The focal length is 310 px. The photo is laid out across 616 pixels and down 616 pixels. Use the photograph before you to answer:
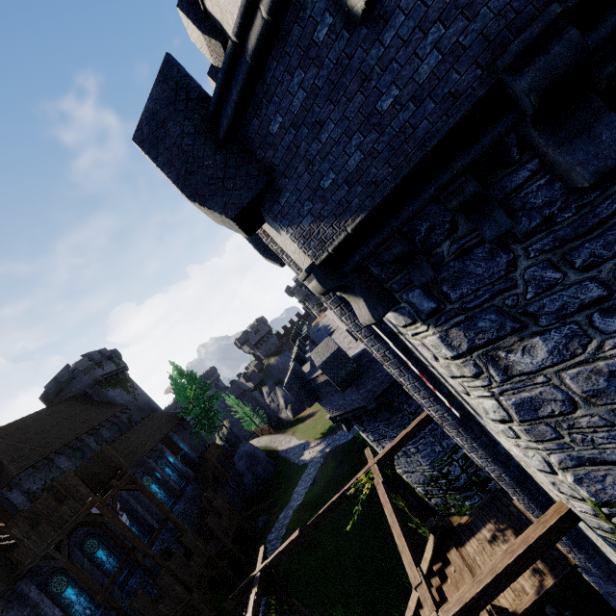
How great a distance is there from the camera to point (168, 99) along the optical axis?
4.29 m

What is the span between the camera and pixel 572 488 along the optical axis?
517 cm

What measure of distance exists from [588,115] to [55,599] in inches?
1228

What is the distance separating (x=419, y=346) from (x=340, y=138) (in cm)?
375

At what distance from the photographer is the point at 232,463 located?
1501 inches

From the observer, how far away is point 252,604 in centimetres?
1052

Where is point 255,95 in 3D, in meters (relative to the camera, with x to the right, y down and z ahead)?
(-0.66, -2.67, 3.87)

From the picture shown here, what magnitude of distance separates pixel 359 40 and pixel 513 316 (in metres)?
3.72

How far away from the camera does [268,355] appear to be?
199ft

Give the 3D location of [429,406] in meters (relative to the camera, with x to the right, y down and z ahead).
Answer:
(2.82, 2.28, 7.12)

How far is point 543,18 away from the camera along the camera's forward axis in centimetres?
235

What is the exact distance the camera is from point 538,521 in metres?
6.06

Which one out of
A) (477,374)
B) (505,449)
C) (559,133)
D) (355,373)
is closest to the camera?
(559,133)

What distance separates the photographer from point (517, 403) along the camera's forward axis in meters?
4.81

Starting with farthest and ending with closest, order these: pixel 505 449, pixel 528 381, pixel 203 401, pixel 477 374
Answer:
pixel 203 401
pixel 505 449
pixel 477 374
pixel 528 381

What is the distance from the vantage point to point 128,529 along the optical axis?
1798cm

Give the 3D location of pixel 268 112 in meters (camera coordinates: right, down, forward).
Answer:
(-0.51, -2.48, 3.90)

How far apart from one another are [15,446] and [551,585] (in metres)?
38.4

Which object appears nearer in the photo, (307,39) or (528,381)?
(307,39)

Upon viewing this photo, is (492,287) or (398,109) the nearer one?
(398,109)

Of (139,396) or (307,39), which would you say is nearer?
(307,39)

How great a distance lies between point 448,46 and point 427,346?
4.01m

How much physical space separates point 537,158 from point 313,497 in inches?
1192
